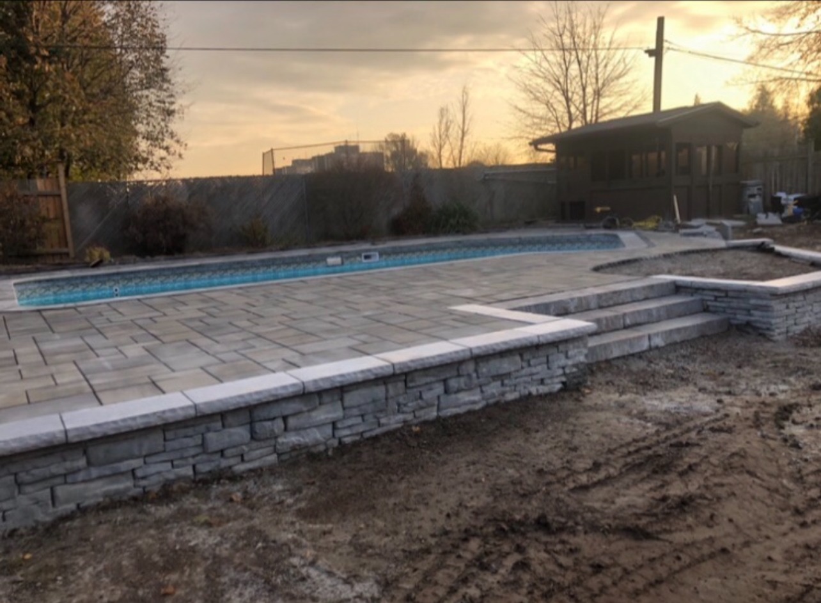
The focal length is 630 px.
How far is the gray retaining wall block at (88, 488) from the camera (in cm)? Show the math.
Edge pixels: (52, 498), (134, 483)
Real size ≈ 36.3 cm
Size in pixels = √((134 − 52)² + (498 − 483)²) = 83 px
Depth = focal length × real size ÷ size in pixels = 630 × 36.3 ÷ 83 = 275.5 cm
